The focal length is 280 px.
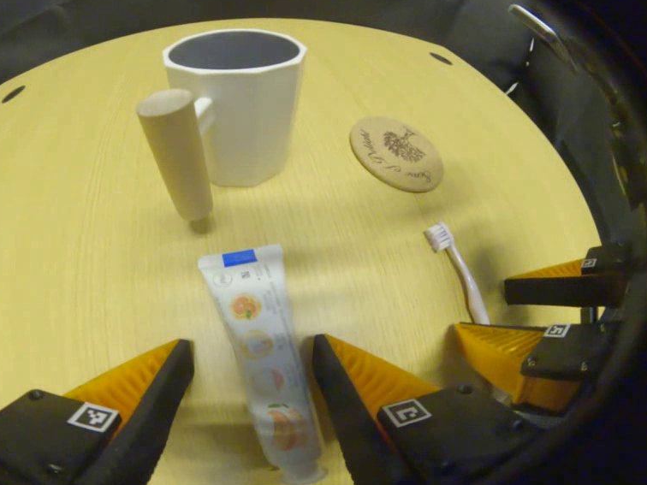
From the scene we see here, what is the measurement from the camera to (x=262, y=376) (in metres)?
0.136

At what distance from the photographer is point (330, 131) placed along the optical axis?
0.767 feet

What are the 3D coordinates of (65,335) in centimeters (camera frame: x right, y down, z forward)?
(-16.5, 7.8, 10.9)

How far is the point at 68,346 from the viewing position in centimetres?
10.7

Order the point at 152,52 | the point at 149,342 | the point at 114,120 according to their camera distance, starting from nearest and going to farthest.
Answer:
the point at 149,342 < the point at 114,120 < the point at 152,52

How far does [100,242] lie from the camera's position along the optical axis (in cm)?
14.3

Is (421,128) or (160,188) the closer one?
(160,188)

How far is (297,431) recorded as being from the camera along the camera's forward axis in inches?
4.88

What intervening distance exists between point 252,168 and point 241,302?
0.101 m

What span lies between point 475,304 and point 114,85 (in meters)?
0.469

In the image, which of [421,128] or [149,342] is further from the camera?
[421,128]

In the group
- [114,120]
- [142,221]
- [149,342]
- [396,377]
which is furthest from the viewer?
[114,120]

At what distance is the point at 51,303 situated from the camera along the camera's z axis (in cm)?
11.3

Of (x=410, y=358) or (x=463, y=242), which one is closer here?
(x=410, y=358)

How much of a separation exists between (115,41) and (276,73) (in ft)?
1.766

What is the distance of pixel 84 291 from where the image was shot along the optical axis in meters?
0.127

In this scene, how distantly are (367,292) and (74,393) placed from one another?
17.6cm

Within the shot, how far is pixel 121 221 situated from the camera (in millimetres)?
153

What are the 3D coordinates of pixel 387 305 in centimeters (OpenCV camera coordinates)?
(4.6, 4.9, 17.9)

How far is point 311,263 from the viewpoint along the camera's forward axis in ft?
0.584

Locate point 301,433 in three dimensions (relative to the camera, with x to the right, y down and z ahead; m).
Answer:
(-0.002, 0.129, 0.124)

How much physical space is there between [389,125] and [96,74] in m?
0.414

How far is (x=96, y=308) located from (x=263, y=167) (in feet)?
0.530
